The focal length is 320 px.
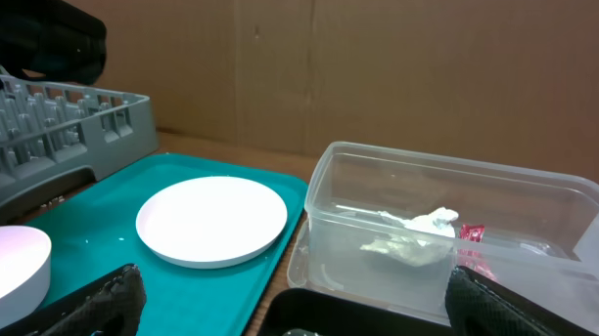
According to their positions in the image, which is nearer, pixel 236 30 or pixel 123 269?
pixel 123 269

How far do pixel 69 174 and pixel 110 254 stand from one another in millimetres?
184

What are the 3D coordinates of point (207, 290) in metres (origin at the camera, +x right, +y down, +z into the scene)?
(-0.092, 0.123, 0.317)

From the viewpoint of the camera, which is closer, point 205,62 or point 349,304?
point 349,304

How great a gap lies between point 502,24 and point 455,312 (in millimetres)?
530

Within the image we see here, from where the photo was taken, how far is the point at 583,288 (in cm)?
24.8

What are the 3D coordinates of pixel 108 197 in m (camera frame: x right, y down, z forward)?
(-0.278, 0.043, 0.453)

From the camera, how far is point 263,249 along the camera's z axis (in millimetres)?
367

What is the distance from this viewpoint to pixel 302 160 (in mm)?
629

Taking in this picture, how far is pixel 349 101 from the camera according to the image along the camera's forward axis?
584 mm

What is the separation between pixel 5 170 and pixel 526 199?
2.133 feet

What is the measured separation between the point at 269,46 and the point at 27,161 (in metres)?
0.41

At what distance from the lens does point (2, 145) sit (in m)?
0.37

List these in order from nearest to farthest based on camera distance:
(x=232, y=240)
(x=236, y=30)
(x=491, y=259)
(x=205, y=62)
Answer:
(x=491, y=259)
(x=232, y=240)
(x=236, y=30)
(x=205, y=62)

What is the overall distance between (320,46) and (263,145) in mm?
229

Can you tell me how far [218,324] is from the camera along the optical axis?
28.3 cm

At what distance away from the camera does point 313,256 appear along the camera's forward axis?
1.073 feet

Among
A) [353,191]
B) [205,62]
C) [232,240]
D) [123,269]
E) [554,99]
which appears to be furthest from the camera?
[205,62]

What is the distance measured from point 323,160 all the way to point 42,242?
0.977 feet

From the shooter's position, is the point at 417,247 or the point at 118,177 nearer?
the point at 417,247

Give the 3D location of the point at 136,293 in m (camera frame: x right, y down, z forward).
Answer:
(-0.047, 0.036, 0.091)

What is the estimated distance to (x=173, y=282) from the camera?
1.060 feet

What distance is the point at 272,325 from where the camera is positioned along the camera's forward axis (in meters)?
0.27
